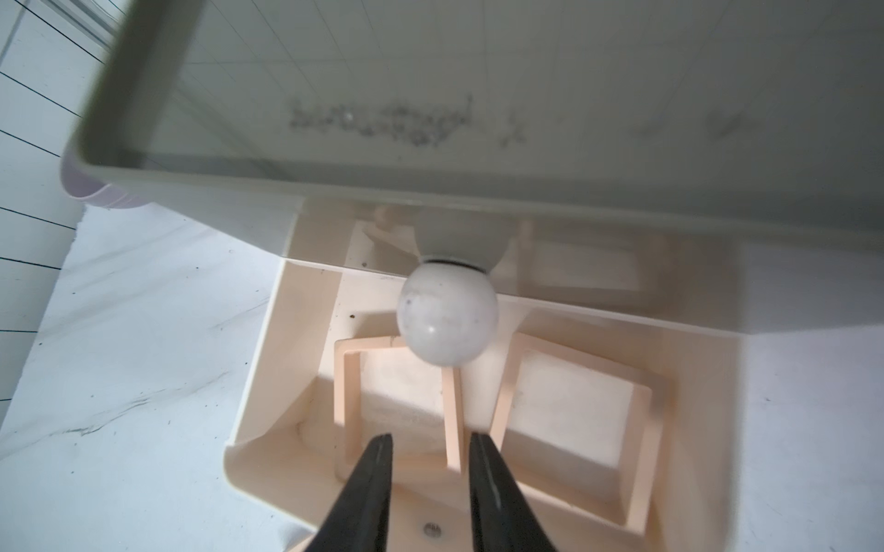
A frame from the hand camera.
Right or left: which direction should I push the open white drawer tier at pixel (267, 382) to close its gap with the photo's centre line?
Right.
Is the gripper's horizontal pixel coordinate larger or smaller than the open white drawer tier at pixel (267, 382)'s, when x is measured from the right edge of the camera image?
Smaller.
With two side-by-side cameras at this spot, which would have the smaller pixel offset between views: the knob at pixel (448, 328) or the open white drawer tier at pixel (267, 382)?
The open white drawer tier.
